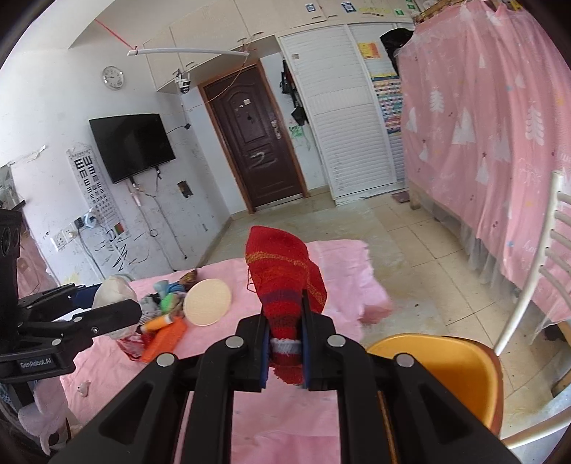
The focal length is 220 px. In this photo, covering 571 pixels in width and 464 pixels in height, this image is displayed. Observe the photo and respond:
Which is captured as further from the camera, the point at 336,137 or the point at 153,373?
the point at 336,137

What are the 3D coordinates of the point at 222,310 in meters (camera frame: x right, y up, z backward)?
(-0.093, -0.116, -0.308)

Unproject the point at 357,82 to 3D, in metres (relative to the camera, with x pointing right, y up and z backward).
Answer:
(0.744, 1.571, -1.873)

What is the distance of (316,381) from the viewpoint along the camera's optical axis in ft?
0.206

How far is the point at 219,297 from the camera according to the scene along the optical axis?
314mm

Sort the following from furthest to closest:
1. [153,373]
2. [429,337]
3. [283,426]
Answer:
[429,337], [283,426], [153,373]

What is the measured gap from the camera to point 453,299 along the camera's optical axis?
91.2 centimetres

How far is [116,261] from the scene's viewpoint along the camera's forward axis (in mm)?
1157

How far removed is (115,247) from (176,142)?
5.054 feet

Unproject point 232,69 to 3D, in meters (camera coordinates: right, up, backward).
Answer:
(-0.669, 2.116, -2.266)

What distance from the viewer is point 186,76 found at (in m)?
1.836

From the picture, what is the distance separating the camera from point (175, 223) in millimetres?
1945

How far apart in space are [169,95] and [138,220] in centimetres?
179.5

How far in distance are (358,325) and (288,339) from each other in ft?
0.583

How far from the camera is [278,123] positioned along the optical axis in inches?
106.56

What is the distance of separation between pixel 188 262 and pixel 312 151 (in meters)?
2.033

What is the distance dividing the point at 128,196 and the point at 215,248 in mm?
1304

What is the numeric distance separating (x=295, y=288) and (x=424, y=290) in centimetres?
127.7

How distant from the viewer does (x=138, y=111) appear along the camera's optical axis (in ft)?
5.164

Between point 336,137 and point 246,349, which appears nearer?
point 246,349

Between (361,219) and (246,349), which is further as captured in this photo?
(361,219)

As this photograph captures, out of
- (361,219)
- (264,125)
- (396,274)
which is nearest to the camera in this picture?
(396,274)

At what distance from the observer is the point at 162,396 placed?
0.147 feet
